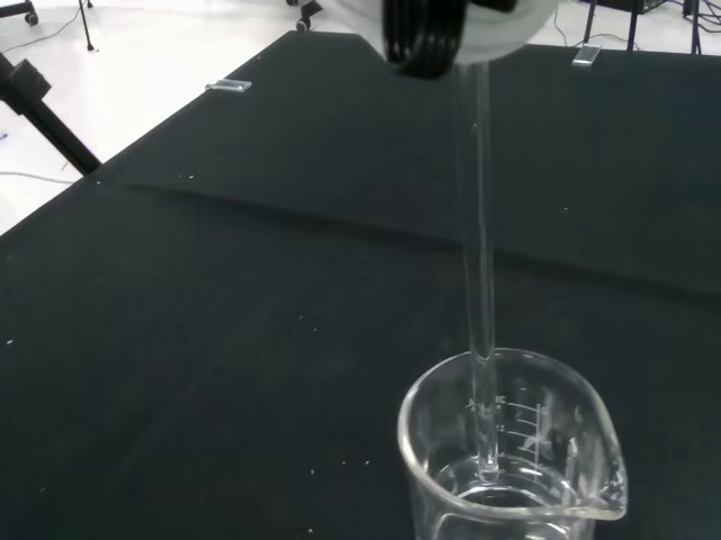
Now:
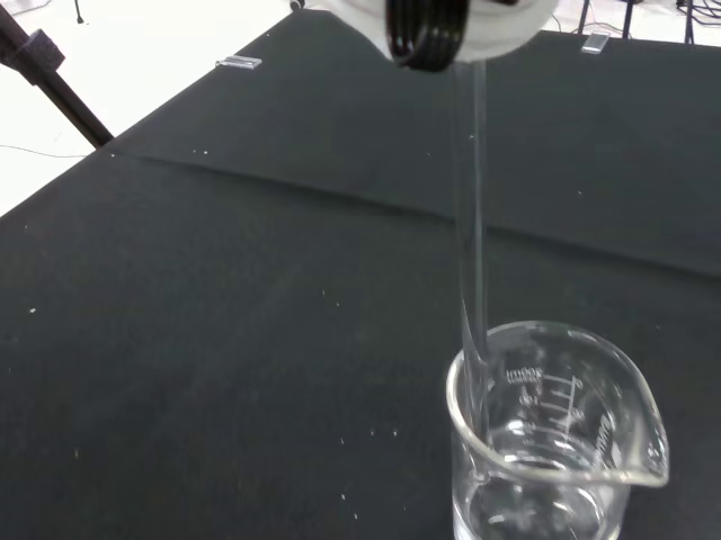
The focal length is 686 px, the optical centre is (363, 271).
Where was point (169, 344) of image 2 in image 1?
[144, 374]
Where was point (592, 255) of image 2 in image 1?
[575, 273]
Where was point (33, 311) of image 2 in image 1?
[10, 342]
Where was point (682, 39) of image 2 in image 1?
[688, 49]
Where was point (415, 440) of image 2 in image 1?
[388, 469]
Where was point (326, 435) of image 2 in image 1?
[297, 466]
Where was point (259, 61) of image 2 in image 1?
[249, 84]
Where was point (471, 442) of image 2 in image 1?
[422, 480]
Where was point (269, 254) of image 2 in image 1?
[249, 279]
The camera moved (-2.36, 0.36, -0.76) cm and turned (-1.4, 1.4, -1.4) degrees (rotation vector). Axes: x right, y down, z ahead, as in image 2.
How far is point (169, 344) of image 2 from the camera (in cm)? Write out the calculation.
Same point in image 1: (144, 374)
Lens distortion: small
Without the rotation = (144, 374) rotated by (1.4, -1.4, 1.4) degrees = (124, 352)
Shift in x = 124 − 169 = -45 px
Pixels from centre = 124 − 363 = -239 px
Depth = (focal length × move right − pixels from centre × move ahead) / shift = (686 × (-2.36) − (-239) × (-0.76)) / (-45) = (-1618.96 − 181.64) / (-45) = -1800.6 / (-45) = 40.0 cm
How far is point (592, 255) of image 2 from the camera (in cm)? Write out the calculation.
Same point in image 1: (575, 273)
Lens distortion: small
Without the rotation = (575, 273) rotated by (1.4, -1.4, 1.4) degrees = (557, 261)
Shift in x = 557 − 592 = -35 px
Pixels from centre = 557 − 363 = 194 px
Depth = (focal length × move right − pixels from centre × move ahead) / shift = (686 × (-2.36) − 194 × (-0.76)) / (-35) = (-1618.96 − (-147.44)) / (-35) = -1471.52 / (-35) = 42.0 cm
